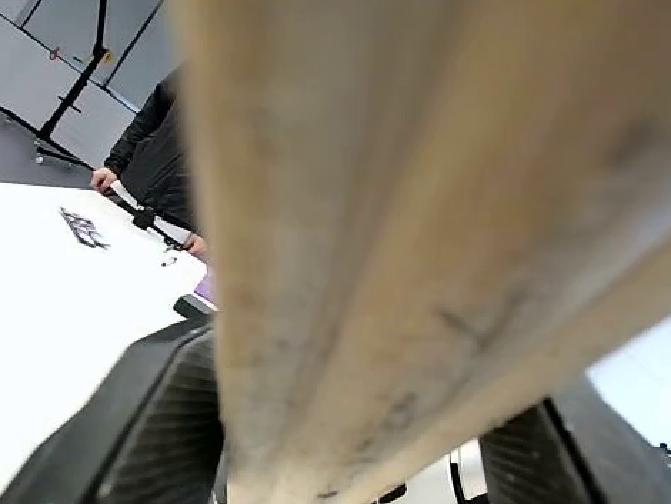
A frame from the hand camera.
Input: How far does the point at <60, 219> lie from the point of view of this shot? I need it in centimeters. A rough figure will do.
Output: 101 centimeters.
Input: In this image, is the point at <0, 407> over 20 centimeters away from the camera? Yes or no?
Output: yes
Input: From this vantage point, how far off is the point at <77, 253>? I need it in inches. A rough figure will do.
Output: Depth: 36 inches.
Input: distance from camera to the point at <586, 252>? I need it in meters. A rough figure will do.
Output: Approximately 0.04 meters.
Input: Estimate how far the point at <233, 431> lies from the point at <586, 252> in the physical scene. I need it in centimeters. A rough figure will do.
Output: 6 centimeters or so.
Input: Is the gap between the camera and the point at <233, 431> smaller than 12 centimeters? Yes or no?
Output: yes
